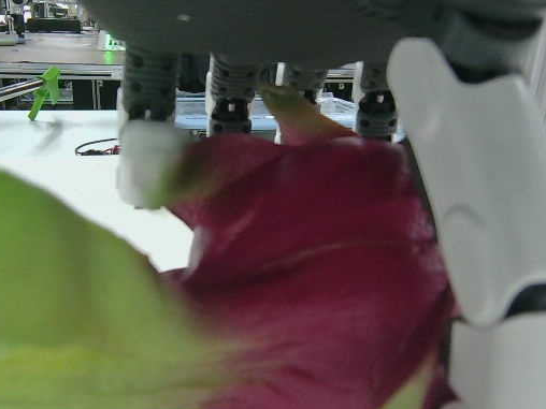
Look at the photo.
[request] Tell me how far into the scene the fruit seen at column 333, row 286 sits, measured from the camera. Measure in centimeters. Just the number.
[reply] 10
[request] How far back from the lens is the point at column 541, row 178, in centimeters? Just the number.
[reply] 7
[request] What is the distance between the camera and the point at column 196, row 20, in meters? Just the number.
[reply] 0.09
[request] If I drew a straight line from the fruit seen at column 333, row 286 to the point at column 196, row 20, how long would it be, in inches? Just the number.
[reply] 2
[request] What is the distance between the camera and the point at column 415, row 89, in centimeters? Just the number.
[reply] 8
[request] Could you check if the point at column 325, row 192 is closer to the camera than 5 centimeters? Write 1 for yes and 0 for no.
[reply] 0
